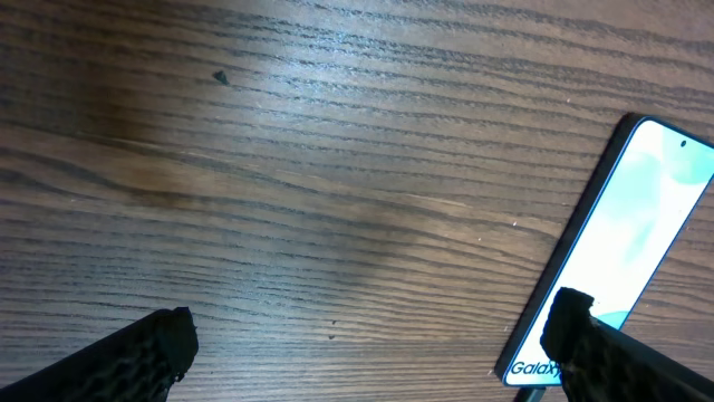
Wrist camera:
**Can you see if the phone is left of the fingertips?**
no

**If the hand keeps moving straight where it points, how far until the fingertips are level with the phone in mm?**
94

